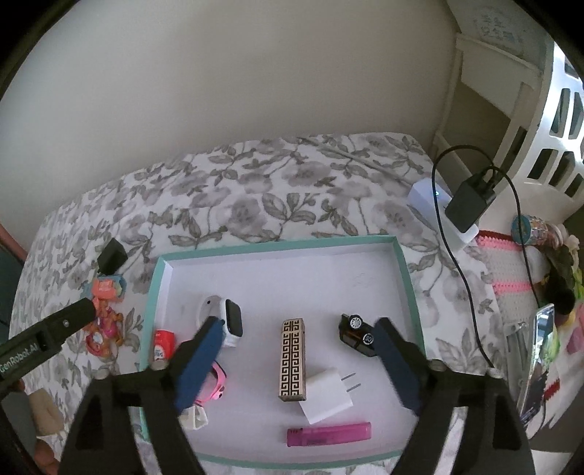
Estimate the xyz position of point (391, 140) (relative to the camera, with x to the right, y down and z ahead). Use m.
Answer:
(0.198, -0.243, 0.390)

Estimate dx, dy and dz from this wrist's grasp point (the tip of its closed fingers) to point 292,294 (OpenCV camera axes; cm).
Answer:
(-0.5, 0.4, 11.8)

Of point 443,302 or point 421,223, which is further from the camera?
point 421,223

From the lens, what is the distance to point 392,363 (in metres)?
0.079

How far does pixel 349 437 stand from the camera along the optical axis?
0.514 feet

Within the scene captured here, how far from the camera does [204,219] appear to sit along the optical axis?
11.94 inches

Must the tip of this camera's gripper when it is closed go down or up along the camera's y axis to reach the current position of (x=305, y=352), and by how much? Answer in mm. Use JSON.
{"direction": "down", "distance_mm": 60}

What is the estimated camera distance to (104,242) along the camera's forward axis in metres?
0.319

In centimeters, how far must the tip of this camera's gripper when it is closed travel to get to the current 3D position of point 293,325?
8.7

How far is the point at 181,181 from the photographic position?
0.372 metres

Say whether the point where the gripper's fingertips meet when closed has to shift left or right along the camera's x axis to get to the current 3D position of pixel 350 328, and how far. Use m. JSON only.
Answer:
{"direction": "right", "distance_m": 0.048}

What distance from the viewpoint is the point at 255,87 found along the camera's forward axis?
0.347 meters

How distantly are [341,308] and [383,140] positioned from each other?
0.358 metres

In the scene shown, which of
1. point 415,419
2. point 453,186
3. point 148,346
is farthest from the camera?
point 453,186

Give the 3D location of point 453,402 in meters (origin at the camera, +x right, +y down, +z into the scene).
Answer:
(0.048, 0.045, 0.045)

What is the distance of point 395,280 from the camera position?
24.3 centimetres

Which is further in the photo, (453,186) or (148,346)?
(453,186)

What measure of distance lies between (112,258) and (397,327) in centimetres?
41.1

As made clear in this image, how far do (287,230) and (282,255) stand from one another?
0.043 m

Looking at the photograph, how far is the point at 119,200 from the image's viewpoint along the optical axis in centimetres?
37.8

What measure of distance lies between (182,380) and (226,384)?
0.169 meters

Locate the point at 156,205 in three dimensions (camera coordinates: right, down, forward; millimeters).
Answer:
(-256, -95, 347)

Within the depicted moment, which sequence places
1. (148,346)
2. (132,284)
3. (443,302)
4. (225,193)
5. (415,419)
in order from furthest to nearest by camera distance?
(225,193)
(132,284)
(443,302)
(148,346)
(415,419)

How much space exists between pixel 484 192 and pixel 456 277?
11.6 cm

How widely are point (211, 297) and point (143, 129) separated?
45.5 centimetres

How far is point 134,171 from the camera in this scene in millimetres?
451

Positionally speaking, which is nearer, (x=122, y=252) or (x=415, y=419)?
(x=415, y=419)
